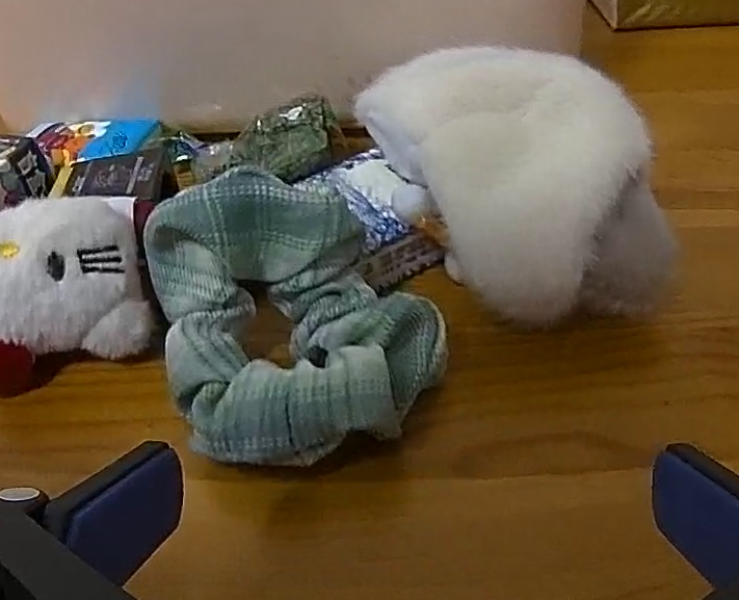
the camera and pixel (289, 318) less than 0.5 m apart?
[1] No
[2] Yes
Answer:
2
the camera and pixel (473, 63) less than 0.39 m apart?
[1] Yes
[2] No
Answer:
1
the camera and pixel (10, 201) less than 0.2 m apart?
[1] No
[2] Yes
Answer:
1
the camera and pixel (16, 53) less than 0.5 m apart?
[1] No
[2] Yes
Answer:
2
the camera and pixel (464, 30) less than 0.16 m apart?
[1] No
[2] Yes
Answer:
1
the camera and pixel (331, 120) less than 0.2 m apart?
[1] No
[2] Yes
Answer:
1
